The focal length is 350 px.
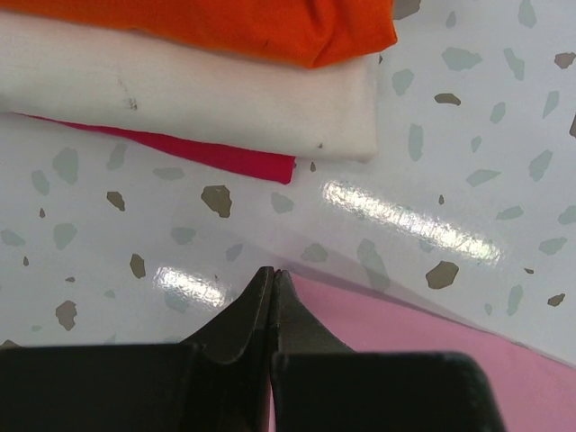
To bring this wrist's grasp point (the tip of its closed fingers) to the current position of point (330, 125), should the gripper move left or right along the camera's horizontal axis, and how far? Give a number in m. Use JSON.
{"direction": "right", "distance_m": 0.024}

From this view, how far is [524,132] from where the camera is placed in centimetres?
18.7

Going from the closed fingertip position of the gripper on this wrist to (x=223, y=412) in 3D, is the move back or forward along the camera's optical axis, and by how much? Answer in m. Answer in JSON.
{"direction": "back", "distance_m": 0.095}

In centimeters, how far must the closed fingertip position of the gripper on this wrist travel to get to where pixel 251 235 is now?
4.9

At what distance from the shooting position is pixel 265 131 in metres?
0.146

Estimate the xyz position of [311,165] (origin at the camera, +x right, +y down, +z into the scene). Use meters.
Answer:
(0.010, -0.029, 0.189)

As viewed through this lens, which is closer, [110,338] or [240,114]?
[240,114]

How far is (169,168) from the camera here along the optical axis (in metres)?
0.190

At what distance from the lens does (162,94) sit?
13.6 cm

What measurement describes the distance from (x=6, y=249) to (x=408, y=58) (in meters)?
0.243

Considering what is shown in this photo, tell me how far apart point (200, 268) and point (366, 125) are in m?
0.116

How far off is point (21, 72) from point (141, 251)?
0.321 ft

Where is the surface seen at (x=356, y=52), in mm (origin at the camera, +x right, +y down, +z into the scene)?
(24, -64, 135)

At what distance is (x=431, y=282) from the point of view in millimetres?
194

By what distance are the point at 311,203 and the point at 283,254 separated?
0.104ft

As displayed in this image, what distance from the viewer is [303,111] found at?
146 millimetres

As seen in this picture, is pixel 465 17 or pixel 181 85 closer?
pixel 181 85

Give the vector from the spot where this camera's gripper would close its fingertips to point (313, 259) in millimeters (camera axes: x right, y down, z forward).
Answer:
(19, -2, 45)

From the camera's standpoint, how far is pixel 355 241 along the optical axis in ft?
0.632

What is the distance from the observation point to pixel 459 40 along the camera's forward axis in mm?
183

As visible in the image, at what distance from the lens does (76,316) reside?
0.645 ft

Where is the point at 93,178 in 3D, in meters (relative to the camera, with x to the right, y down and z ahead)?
(-0.110, -0.022, 0.190)

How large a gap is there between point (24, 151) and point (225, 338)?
183 millimetres

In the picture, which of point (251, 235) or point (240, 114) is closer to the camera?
point (240, 114)
